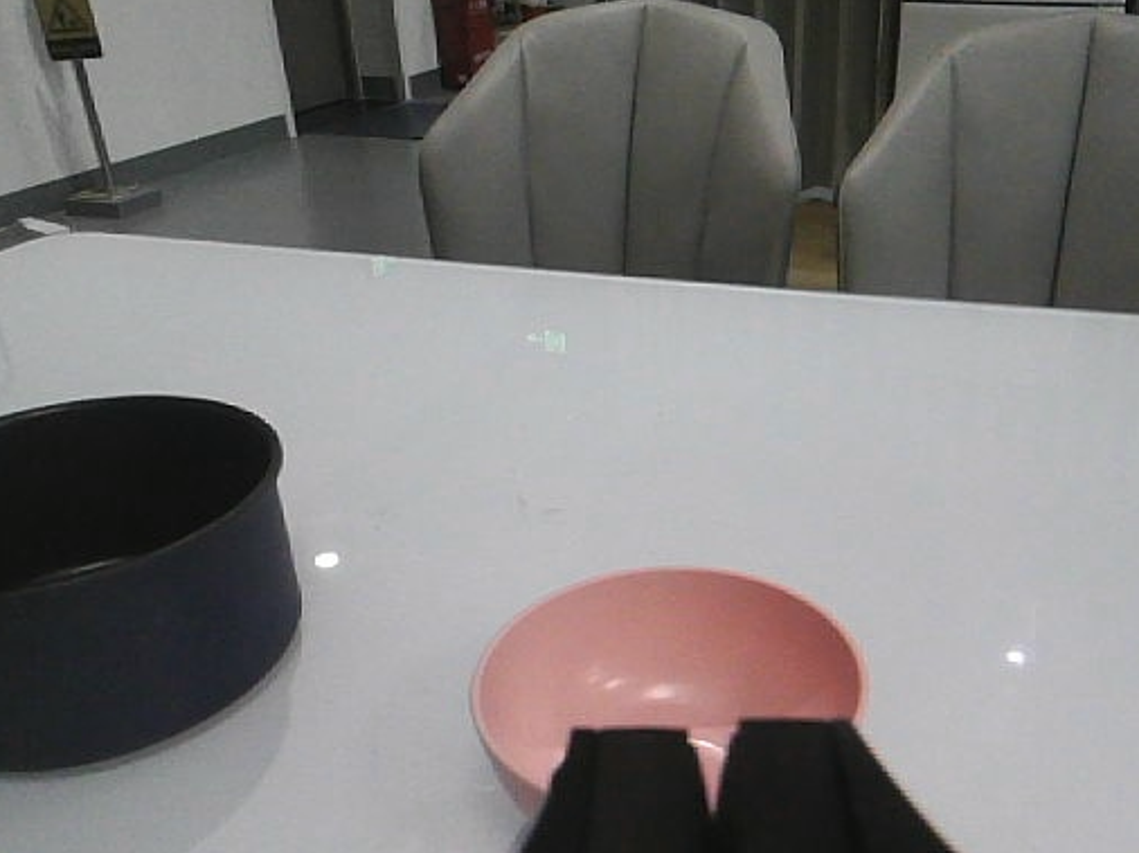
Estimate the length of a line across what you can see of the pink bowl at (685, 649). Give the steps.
Actual size ≈ 13.4 cm
Opposite edges: (474, 699), (862, 670)
Apparent size = √((862 − 474)² + (699 − 670)²) = 389 px
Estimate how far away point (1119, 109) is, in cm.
121.6
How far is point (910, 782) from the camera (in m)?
0.42
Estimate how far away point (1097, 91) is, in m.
1.23
